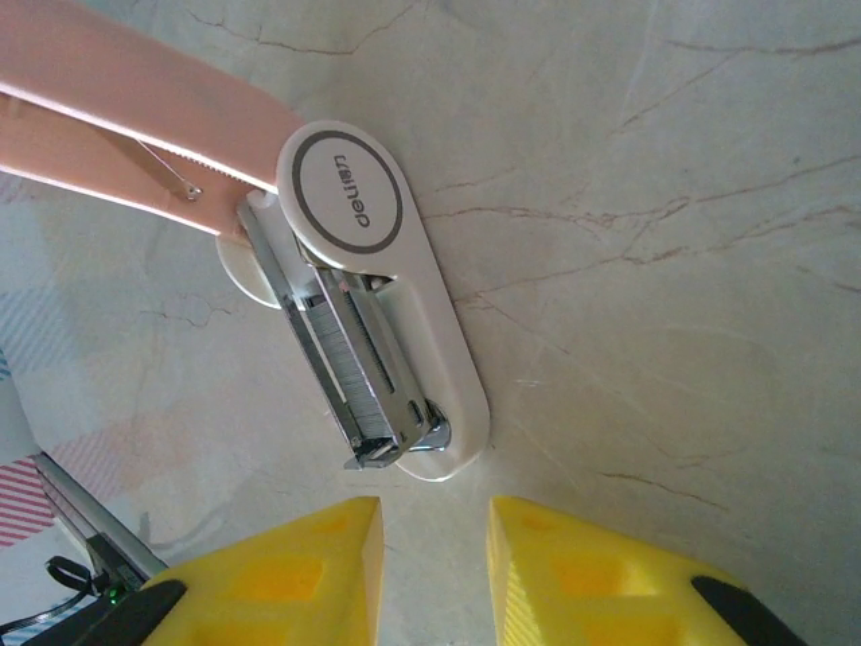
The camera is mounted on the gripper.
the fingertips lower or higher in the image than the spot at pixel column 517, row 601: Higher.
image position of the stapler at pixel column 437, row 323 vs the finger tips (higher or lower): Higher.
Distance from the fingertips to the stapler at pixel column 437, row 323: 3.5 cm.
